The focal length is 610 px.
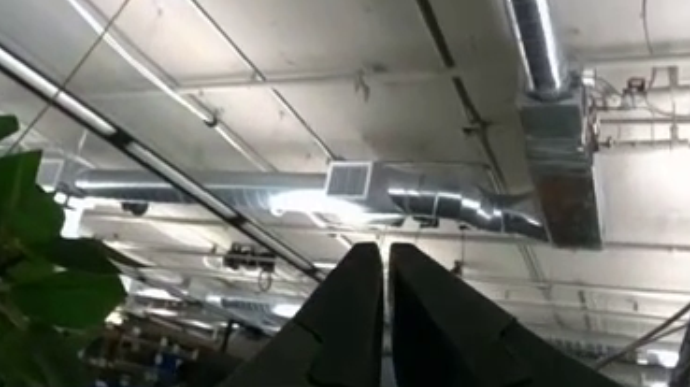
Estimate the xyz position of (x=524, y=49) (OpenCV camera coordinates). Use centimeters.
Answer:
(72.5, -58.4, 244.2)

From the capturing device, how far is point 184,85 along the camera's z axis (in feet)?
12.20

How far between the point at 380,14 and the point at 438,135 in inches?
41.97

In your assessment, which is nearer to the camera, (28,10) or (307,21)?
(307,21)

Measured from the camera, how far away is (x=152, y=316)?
227.10 inches

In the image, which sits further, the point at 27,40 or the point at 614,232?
the point at 614,232

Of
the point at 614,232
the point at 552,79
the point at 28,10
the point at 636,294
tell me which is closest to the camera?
the point at 552,79

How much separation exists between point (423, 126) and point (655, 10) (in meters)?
1.45

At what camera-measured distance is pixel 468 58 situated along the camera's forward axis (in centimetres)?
295.7

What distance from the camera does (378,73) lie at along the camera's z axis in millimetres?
3218

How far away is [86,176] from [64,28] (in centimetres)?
159.0

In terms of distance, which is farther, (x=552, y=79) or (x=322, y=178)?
(x=322, y=178)

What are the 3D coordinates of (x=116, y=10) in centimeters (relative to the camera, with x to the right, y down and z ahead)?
(-122.5, -98.2, 316.4)

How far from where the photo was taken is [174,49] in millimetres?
3389

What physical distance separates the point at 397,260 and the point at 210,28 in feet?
10.74

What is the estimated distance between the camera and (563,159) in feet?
10.29

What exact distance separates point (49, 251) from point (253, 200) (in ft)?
13.96

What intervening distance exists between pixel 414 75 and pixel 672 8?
4.019ft

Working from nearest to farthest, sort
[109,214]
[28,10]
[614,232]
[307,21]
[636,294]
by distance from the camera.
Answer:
[307,21] → [28,10] → [614,232] → [636,294] → [109,214]

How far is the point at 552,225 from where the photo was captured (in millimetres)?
3799

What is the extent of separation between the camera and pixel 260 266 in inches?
227.96

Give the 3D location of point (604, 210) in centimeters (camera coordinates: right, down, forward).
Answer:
(164.4, 10.3, 388.0)

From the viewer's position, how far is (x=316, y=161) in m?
4.26
